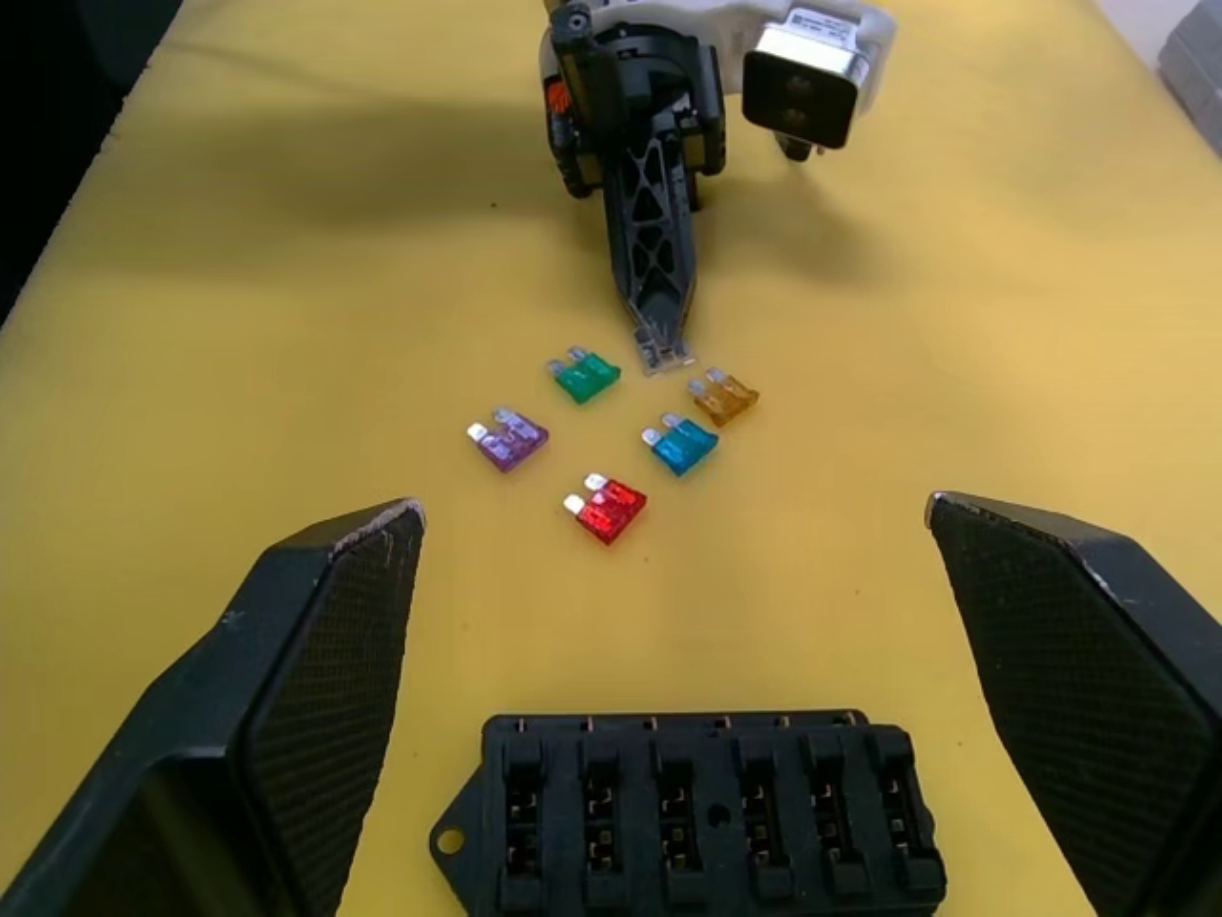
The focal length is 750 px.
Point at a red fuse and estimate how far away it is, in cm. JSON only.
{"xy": [608, 505], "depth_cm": 20.9}
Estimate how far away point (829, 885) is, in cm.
14.6
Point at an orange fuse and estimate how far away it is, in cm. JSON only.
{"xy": [724, 400], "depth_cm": 23.4}
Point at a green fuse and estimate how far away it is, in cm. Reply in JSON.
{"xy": [587, 375], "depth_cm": 24.0}
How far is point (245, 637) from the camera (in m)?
0.064
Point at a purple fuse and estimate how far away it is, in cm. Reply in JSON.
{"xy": [510, 440], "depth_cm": 22.2}
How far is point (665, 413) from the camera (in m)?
0.233
